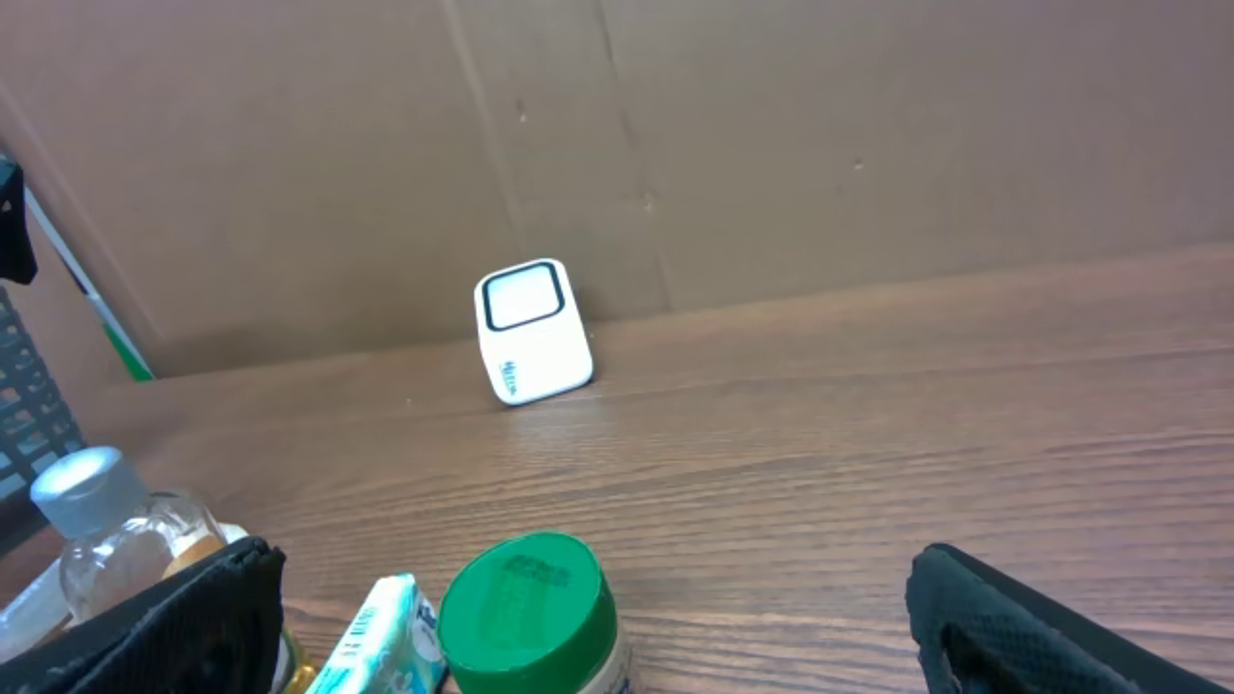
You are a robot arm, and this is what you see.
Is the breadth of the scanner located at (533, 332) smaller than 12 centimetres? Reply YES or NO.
YES
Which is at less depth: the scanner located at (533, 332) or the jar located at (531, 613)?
The jar
